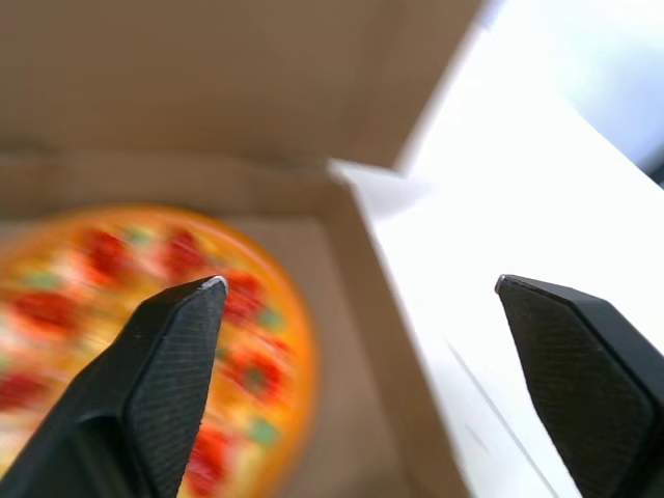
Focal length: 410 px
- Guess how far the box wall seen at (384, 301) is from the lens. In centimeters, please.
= 23.1
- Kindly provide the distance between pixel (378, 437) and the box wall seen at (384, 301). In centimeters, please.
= 7.2
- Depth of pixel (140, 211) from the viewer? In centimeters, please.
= 23.3
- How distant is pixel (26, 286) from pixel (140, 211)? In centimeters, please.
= 6.7
